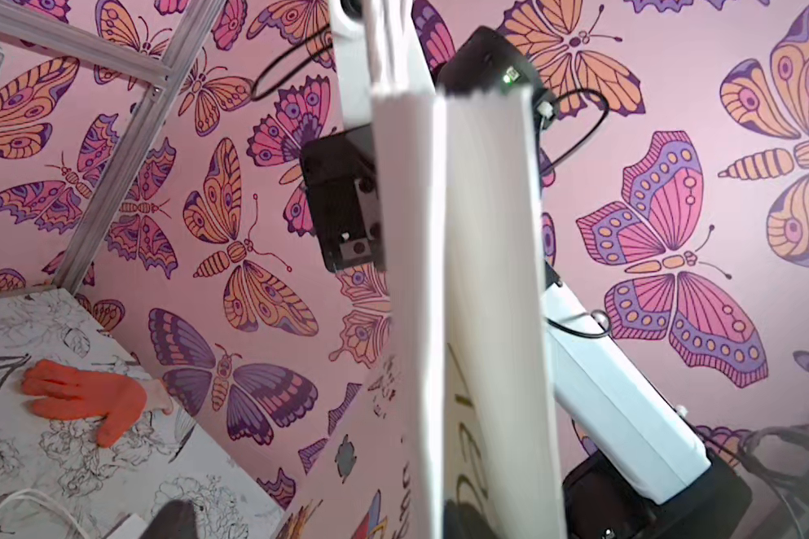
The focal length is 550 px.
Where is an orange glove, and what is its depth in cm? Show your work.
Position in the image: (70, 392)
Edge pixels: (28, 369), (135, 421)
Apparent size = √((135 - 28)² + (421 - 369)²) = 119 px
True size ≈ 15.5 cm
Distance = focal length × true size / apparent size = 550 × 15.5 / 119 = 71.6 cm
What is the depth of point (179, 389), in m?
0.924
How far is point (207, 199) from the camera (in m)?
0.902
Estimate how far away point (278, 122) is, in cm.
85.7
